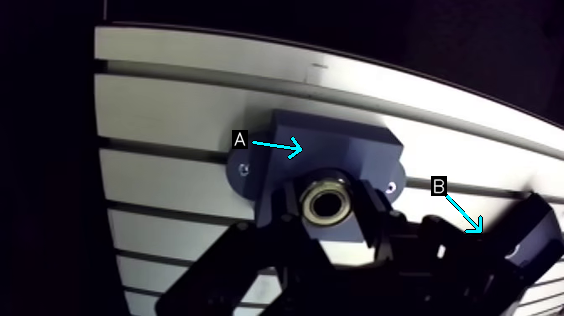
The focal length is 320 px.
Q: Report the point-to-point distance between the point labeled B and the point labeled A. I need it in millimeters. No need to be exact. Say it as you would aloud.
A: two hundred twelve millimetres
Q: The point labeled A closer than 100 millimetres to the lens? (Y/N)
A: N
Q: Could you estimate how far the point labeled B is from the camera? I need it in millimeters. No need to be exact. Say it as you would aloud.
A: two hundred fifty-two millimetres
